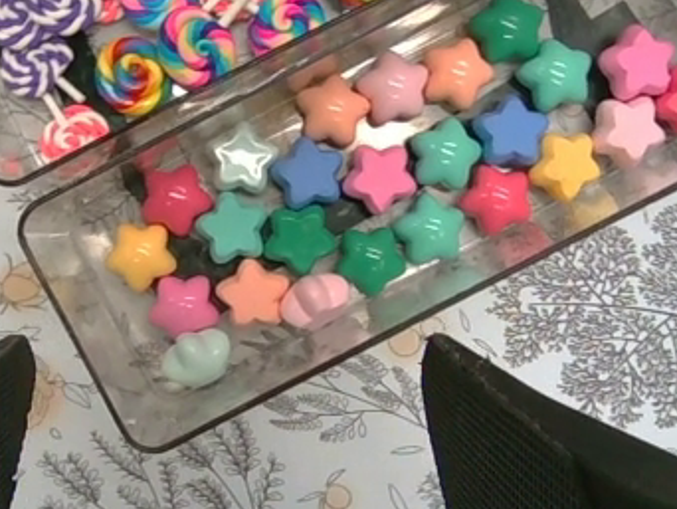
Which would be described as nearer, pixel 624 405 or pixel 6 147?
pixel 6 147

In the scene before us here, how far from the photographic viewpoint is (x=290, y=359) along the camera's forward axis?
0.245m

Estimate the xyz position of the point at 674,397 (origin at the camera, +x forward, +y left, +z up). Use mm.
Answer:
(290, -116, -50)

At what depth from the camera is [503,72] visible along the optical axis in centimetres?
27.7

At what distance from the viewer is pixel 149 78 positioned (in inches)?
10.16

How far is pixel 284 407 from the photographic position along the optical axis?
10.83 inches

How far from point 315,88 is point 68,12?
8.7cm

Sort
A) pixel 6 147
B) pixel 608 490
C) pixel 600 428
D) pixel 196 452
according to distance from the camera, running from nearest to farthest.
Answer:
pixel 608 490 < pixel 600 428 < pixel 6 147 < pixel 196 452

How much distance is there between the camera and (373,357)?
0.278 meters

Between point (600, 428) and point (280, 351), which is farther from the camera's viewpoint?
point (280, 351)

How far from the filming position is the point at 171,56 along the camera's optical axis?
254 mm

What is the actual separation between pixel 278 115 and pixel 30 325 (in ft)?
0.375

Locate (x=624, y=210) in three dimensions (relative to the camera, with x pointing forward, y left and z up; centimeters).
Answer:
(22.4, -7.7, 1.2)

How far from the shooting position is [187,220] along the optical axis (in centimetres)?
25.6

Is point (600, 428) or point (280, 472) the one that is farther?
point (280, 472)

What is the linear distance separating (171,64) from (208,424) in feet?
0.395

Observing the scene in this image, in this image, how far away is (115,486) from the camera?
0.269 m

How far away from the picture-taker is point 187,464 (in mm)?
272

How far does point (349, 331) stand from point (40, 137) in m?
0.126

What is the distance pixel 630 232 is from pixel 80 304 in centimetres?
19.0

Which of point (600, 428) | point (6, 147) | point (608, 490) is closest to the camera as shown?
point (608, 490)

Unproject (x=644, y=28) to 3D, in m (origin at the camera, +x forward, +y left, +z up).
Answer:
(0.266, -0.098, 0.073)

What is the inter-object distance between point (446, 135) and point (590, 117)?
54 mm
